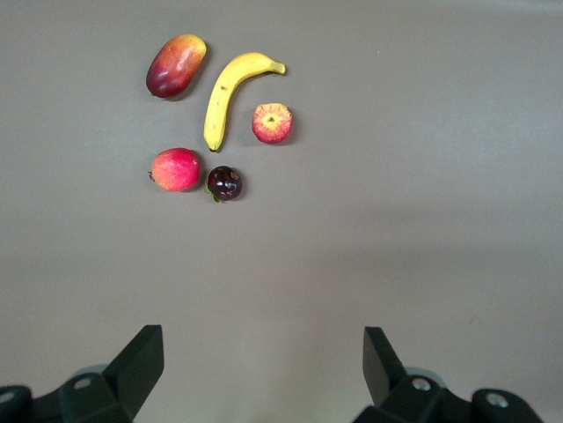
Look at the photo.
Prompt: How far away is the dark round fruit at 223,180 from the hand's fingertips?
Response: 44.1 cm.

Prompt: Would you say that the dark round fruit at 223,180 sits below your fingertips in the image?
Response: No.

